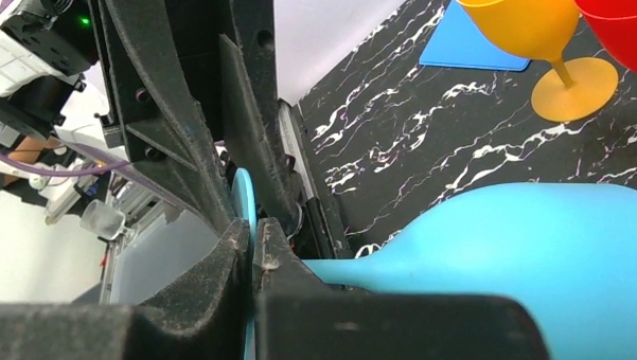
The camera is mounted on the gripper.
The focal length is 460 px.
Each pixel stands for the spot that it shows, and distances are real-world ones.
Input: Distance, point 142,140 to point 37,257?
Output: 267.3 cm
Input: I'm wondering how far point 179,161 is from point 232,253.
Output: 9.3 cm
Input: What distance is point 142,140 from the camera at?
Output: 20.8 cm
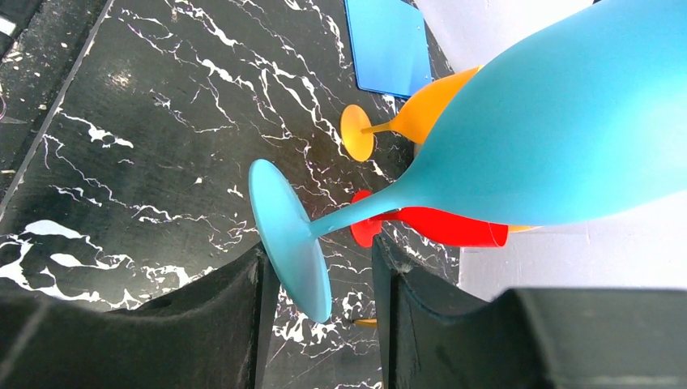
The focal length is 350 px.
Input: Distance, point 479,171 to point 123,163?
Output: 22.1 cm
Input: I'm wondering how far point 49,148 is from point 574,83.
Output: 25.8 cm
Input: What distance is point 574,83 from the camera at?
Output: 11.0 cm
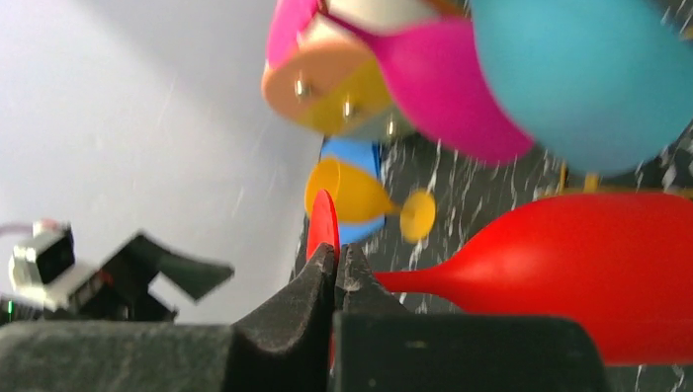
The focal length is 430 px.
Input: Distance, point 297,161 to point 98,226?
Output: 40.3 cm
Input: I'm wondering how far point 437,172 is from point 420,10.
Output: 21.8 cm
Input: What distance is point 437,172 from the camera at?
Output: 61.5 cm
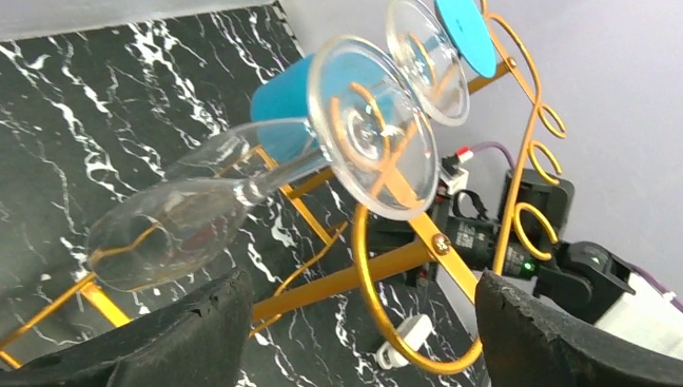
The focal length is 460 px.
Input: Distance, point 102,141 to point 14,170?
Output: 8.0 cm
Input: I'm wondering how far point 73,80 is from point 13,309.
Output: 22.1 cm
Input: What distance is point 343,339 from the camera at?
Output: 57.9 cm
